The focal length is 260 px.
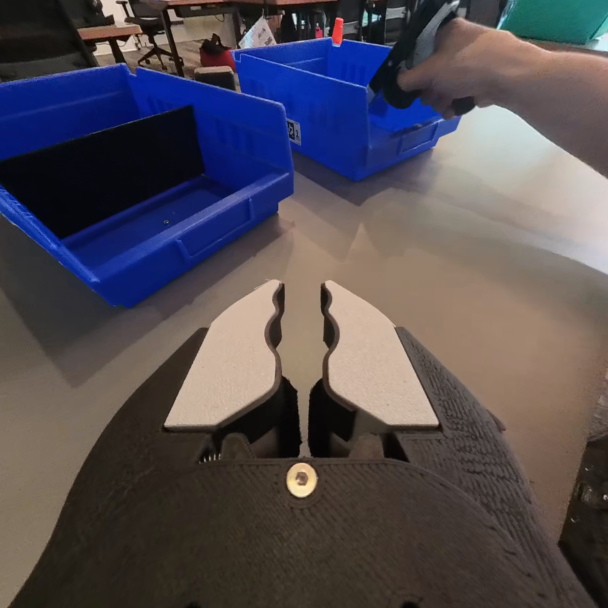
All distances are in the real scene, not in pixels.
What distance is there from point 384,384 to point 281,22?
5.67m

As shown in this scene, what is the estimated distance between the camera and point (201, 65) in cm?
397.8

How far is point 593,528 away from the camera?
174 mm

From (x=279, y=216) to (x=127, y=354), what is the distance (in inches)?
8.02

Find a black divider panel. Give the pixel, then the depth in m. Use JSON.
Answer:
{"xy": [104, 169], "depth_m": 0.258}

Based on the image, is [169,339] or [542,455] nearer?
[542,455]

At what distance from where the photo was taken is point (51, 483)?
14.1 centimetres

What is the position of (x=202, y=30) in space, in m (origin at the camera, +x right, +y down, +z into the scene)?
(-1.849, -4.997, 4.684)

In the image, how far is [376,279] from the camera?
23.7cm

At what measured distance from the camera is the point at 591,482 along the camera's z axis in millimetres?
191

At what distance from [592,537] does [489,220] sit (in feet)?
0.92

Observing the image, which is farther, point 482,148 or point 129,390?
point 482,148

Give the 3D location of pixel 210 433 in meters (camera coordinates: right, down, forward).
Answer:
(-0.023, 0.031, 0.062)

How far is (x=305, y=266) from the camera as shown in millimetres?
247

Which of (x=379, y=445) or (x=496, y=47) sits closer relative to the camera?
(x=379, y=445)

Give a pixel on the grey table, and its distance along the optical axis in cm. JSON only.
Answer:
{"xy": [428, 245], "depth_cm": 26.6}

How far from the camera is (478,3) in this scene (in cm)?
157.5

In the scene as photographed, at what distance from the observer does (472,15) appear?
1581 mm

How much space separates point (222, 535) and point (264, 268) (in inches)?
8.53
